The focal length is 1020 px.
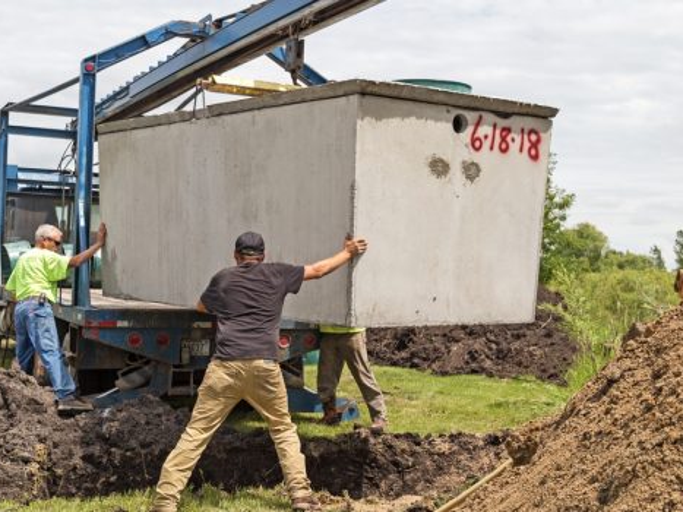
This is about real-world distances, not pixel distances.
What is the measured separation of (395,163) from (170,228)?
2.54m

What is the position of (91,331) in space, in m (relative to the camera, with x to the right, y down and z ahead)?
(-2.04, 0.62, 8.39)

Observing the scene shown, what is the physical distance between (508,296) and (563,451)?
6.53 feet

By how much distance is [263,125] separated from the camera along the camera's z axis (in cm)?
688

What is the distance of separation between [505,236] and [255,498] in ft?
8.19

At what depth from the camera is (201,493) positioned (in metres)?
7.11

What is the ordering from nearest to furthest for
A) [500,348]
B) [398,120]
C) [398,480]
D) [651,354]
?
[651,354]
[398,120]
[398,480]
[500,348]

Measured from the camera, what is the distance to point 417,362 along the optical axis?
50.2 ft

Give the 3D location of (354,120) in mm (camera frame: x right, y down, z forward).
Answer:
(77, -793, 5999)

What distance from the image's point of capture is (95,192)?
41.2ft

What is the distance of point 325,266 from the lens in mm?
6134

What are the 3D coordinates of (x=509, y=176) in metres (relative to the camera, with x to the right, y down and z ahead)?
(1.10, -0.52, 6.71)

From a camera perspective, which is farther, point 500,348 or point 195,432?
point 500,348

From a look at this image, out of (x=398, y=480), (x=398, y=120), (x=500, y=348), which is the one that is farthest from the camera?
(x=500, y=348)

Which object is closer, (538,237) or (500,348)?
(538,237)

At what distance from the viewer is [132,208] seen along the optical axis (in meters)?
8.69

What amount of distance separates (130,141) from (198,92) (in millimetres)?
787

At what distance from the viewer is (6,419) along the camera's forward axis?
7.93m

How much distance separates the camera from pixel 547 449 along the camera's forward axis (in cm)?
524

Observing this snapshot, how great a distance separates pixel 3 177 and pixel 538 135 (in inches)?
369

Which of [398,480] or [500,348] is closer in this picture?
[398,480]

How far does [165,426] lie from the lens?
7.61 m

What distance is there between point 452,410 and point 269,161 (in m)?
5.06
